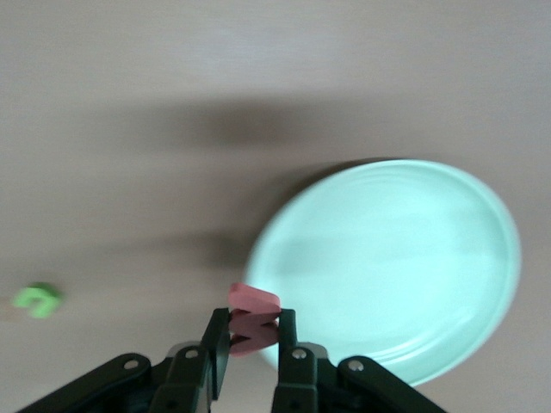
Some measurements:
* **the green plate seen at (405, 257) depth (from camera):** 25.8 cm
